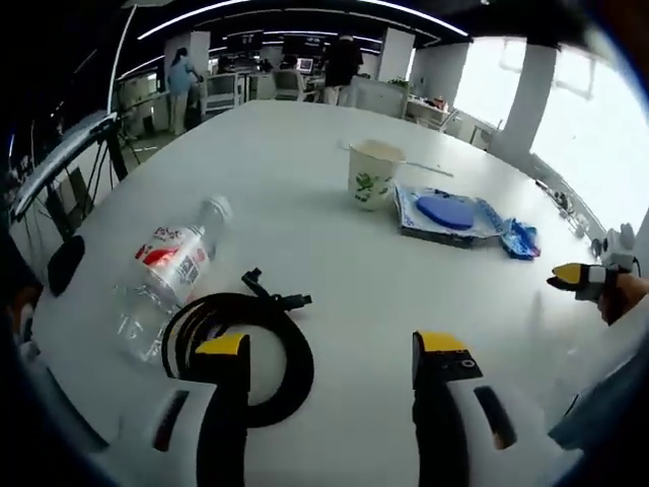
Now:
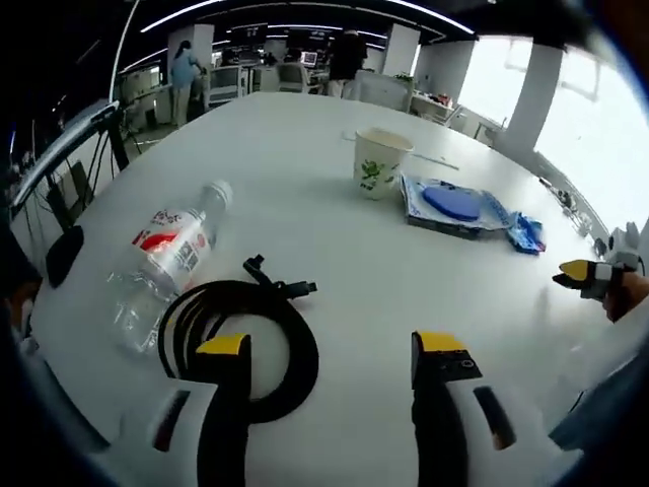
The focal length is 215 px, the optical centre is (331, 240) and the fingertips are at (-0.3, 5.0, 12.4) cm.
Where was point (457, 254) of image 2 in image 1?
[451, 262]
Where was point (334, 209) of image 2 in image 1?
[329, 220]
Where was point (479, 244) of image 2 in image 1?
[472, 252]
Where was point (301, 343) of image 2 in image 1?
[298, 352]
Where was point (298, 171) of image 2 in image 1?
[294, 183]
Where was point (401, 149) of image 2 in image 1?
[394, 161]
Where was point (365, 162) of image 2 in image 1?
[359, 175]
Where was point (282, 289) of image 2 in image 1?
[279, 301]
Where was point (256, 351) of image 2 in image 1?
[254, 359]
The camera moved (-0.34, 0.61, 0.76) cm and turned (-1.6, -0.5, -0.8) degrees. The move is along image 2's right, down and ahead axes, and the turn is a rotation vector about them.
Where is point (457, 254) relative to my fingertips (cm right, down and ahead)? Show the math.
Same point in image 1: (451, 262)
Lens distortion: too large to triangulate
Depth by eye ≈ 23.1 cm
Right of the camera ≈ 15.5 cm
Down from the camera ≈ 1.6 cm
From the fingertips = (right, down, depth) − fingertips = (15.5, 1.6, 23.1) − (-0.3, 5.0, 12.4) = (15.8, -3.4, 10.7) cm
Would closing now pinch that exact spot? no
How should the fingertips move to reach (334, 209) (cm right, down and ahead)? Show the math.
Same point in image 1: (329, 220)
Lens distortion: small
Corrected for the turn = (329, 220) rotated by (1.6, 0.5, 0.8) degrees = (331, 214)
Parallax in y = 214 − 209 = 5 px, too small to triangulate
Depth by eye ≈ 25.0 cm
Right of the camera = (x − centre x) × depth / focal length = (334 − 331) × 25.0 / 215 = 0.3 cm
Down from the camera = (y − centre y) × depth / focal length = (209 − 240) × 25.0 / 215 = -3.6 cm
From the fingertips = (right, down, depth) − fingertips = (0.3, -3.6, 25.0) − (-0.3, 5.0, 12.4) = (0.6, -8.6, 12.6) cm
Would closing now pinch that exact spot? no
